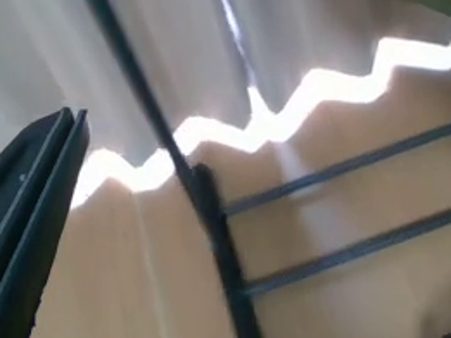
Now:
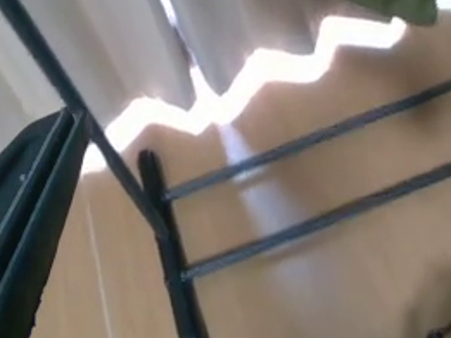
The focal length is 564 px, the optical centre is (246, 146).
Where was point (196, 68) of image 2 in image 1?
[253, 85]
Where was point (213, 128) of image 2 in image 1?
[268, 146]
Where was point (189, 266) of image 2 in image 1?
[248, 283]
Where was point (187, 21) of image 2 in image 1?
[251, 37]
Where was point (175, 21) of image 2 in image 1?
[238, 37]
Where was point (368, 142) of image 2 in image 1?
[430, 162]
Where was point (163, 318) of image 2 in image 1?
[221, 336]
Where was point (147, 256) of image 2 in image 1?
[204, 272]
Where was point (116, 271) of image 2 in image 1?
[172, 287]
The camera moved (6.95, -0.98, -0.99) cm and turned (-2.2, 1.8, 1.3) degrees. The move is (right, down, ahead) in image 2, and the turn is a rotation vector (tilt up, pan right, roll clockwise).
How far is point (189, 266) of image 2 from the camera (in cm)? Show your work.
Match in image 1: (248, 283)
Lens distortion: small
Without the rotation = (248, 283) rotated by (2.2, -1.8, -1.3) degrees = (233, 260)
Disparity in x = 233 - 189 = 44 px
Pixels from centre = 233 - 246 = -13 px
Depth = (focal length × move right - pixels from centre × move ahead) / disparity = (564 × 6.95 - (-13) × (-0.99)) / 44 = (3919.8 - 12.87) / 44 = 3906.93 / 44 = 88.8 cm
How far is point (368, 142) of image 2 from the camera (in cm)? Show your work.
Match in image 1: (430, 162)
Lens distortion: small
Without the rotation = (430, 162) rotated by (2.2, -1.8, -1.3) degrees = (411, 136)
Disparity in x = 411 - 368 = 43 px
Pixels from centre = 411 - 246 = 165 px
Depth = (focal length × move right - pixels from centre × move ahead) / disparity = (564 × 6.95 - 165 × (-0.99)) / 43 = (3919.8 - (-163.35)) / 43 = 4083.15 / 43 = 95.0 cm
